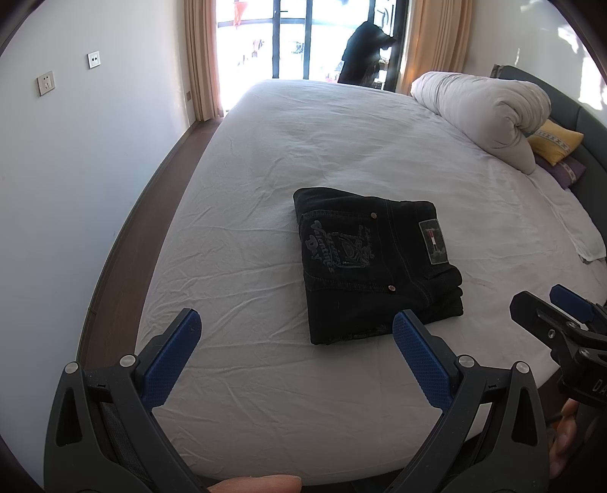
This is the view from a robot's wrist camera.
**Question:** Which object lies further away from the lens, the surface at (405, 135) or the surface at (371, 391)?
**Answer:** the surface at (405, 135)

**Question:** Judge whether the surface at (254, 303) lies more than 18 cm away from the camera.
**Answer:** yes

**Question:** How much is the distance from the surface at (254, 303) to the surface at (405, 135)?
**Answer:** about 67.4 cm

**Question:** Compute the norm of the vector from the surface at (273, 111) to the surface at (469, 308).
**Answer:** about 73.6 cm

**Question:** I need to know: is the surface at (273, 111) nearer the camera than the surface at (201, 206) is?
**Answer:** no

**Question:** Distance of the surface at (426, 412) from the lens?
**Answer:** about 16.6 cm

